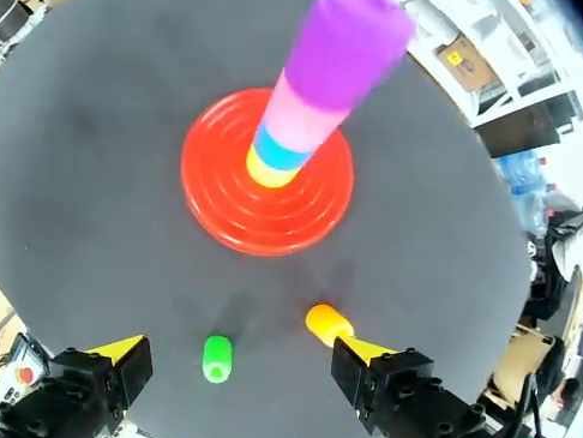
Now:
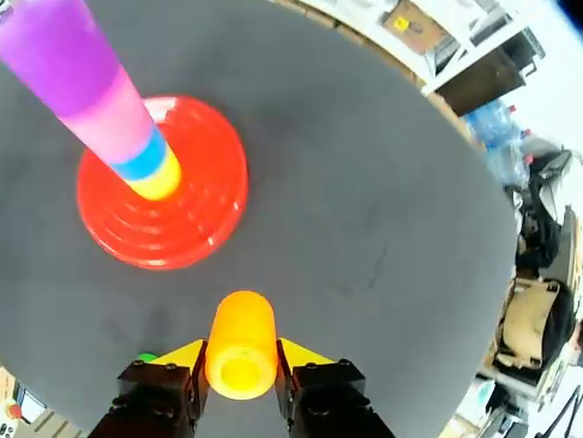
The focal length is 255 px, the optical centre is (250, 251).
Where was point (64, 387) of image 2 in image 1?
hidden
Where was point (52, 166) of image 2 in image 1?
[140, 120]
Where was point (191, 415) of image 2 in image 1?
on the gripper
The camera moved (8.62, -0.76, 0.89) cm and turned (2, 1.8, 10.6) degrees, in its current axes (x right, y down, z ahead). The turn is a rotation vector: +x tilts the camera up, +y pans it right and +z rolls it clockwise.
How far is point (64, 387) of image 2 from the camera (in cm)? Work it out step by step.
Same point in image 1: hidden, so can't triangulate
Estimated depth ≈ 22.1 cm
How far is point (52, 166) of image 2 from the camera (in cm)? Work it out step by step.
Same point in image 1: (140, 120)
Lens distortion: too large to triangulate
Estimated depth ≈ 21.9 cm
